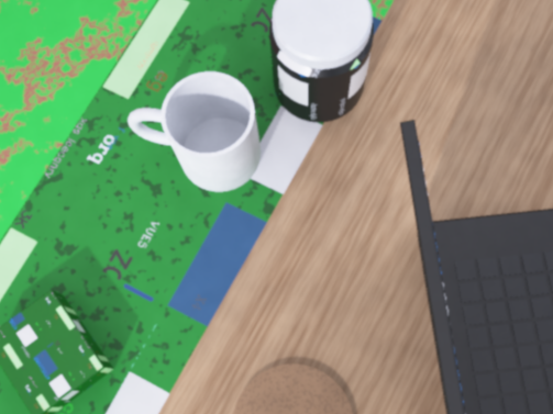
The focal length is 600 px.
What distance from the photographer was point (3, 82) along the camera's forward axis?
1.68m

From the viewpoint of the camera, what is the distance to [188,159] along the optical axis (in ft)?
1.59

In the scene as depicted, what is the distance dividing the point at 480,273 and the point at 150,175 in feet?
1.00

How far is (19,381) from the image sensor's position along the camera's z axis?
47.0cm

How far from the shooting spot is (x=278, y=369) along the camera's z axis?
0.49 m

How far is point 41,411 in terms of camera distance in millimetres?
462

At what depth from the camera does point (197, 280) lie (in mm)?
519

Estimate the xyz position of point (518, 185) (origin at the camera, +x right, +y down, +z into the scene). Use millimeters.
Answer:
(216, -19, 534)

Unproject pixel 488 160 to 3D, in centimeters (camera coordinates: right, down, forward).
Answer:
(19.2, -4.2, 54.3)

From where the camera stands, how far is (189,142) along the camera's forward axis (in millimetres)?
557

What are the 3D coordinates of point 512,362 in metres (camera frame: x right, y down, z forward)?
(0.191, 0.126, 0.472)

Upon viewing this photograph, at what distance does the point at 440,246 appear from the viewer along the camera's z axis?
507 millimetres

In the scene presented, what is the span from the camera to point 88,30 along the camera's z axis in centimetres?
172.1
